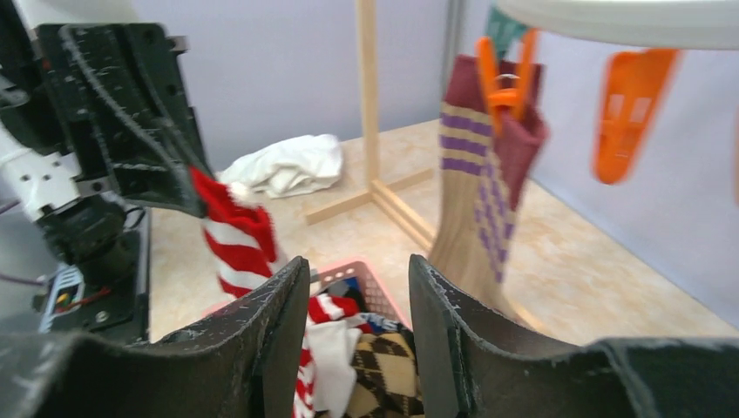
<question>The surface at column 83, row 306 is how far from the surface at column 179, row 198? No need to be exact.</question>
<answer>46 cm</answer>
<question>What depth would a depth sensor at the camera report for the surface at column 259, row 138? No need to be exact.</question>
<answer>86 cm</answer>
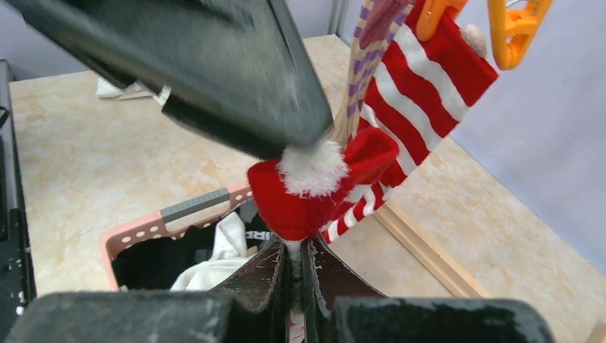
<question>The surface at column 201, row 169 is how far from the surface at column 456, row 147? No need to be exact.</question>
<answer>48 cm</answer>
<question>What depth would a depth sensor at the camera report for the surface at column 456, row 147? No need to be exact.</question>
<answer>67 cm</answer>
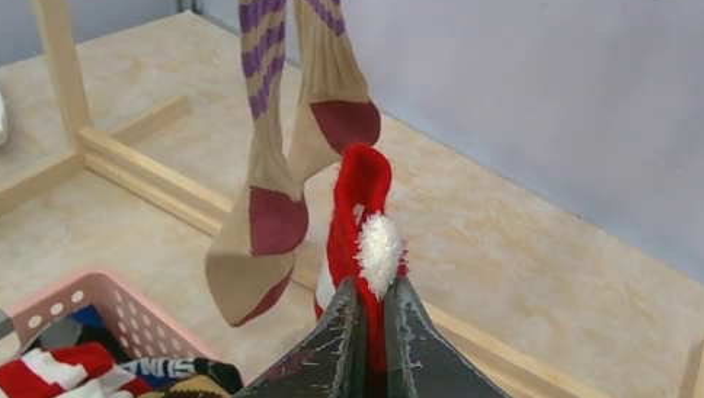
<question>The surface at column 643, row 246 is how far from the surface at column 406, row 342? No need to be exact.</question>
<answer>61 cm</answer>
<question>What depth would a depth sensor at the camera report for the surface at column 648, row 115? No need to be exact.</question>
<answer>59 cm</answer>
